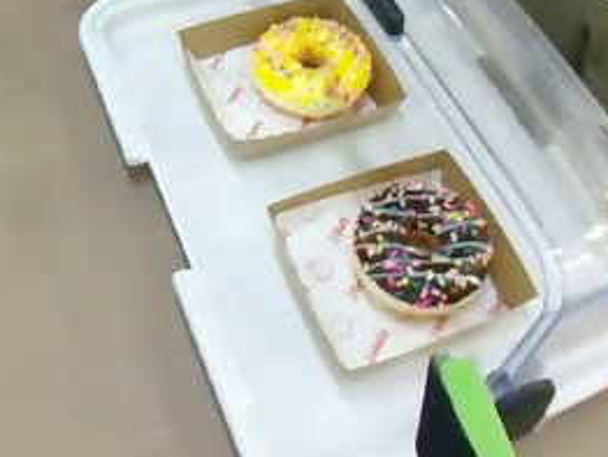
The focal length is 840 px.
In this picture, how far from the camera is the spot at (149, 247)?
~0.584 m
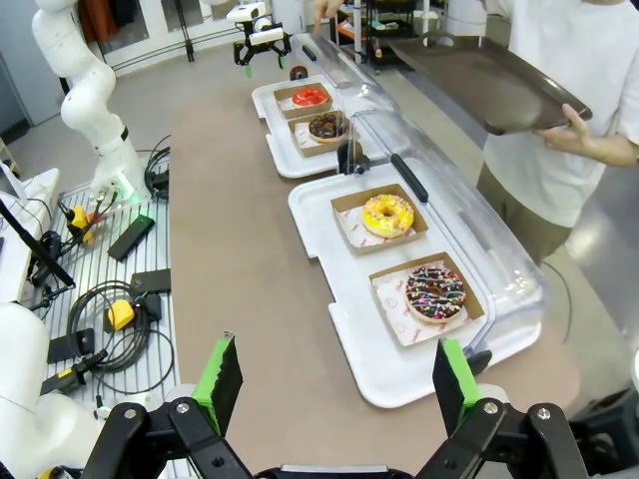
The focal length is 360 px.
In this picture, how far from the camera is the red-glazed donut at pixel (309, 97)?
~0.932 m
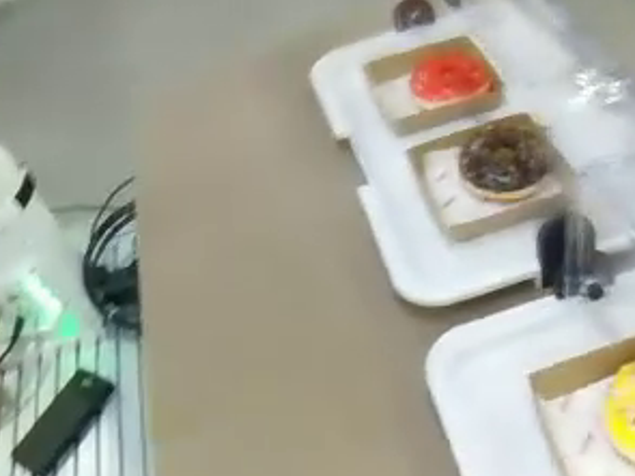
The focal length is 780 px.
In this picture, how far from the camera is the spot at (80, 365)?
~0.967 m
